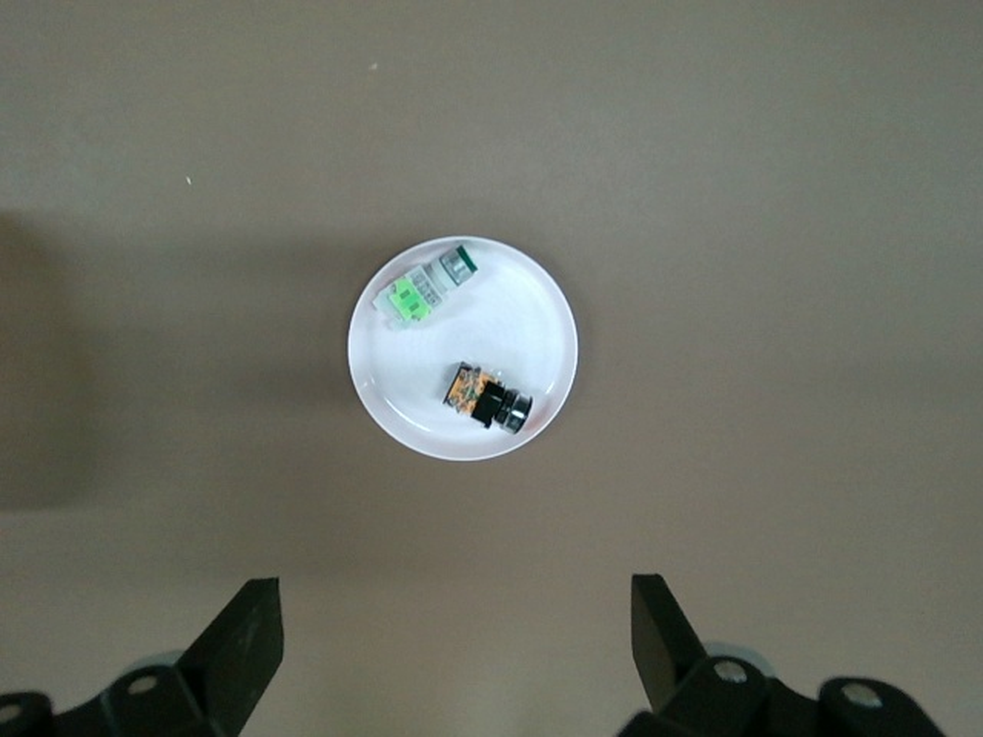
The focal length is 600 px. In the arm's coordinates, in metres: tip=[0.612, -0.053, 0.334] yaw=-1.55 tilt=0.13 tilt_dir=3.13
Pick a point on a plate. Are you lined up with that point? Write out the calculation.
Plate: pixel (507, 323)
Going straight down, the gripper lands at: (479, 342)
Gap right in the image ≈ 0.023 m
Gap up in the image ≈ 0.016 m
Image right, in the arm's axes = (cos(yaw), sin(yaw)) = (cos(-1.55), sin(-1.55)) = (0.021, -1.000)
Image up, in the arm's axes = (-sin(yaw), cos(yaw)) = (1.000, 0.021)
Move = gap right · image right + gap up · image up = 0.023 · (0.021, -1.000) + 0.016 · (1.000, 0.021) = (0.016, -0.023) m
Target = tip + move = (0.612, -0.053) + (0.016, -0.023) = (0.628, -0.076) m
Distance to move = √(0.016² + (-0.023)²) = 0.028 m
Lined up (within 0.02 m)? 0.028 ≥ 0.02, so no
